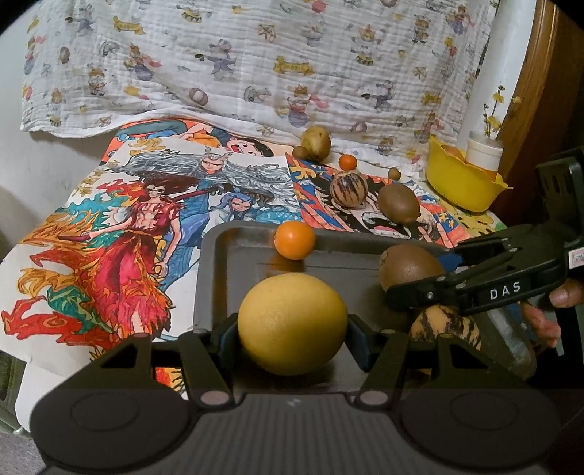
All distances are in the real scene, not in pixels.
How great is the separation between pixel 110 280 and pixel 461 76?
2.368 feet

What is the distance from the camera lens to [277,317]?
11.9 cm

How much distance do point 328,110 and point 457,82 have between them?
1.085ft

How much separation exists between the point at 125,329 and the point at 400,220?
332 millimetres

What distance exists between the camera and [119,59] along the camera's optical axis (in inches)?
12.08

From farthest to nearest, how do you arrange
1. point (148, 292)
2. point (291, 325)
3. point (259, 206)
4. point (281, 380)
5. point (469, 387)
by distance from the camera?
point (259, 206) → point (148, 292) → point (281, 380) → point (291, 325) → point (469, 387)

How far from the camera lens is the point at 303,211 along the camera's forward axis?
30.7 cm

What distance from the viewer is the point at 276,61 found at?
37.3cm

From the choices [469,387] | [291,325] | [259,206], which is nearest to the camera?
[469,387]

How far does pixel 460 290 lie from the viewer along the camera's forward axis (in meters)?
0.139

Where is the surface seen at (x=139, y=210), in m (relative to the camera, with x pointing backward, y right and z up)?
(-0.222, -0.146, 0.040)

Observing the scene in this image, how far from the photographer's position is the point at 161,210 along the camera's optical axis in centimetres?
23.2

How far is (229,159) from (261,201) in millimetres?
114

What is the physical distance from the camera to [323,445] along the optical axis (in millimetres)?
42

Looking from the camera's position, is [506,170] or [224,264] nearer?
[224,264]

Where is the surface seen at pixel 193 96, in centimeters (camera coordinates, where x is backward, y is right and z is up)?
(-38.8, -17.6, 27.2)

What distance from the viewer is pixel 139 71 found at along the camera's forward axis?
337mm

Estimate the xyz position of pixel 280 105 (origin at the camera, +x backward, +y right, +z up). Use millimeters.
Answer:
(-429, -27, 263)

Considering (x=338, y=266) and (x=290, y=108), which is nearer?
(x=338, y=266)

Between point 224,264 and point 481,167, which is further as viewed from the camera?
point 481,167

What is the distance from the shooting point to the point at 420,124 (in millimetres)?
505

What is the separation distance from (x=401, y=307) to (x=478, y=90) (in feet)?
2.046

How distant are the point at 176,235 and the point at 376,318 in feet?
0.596
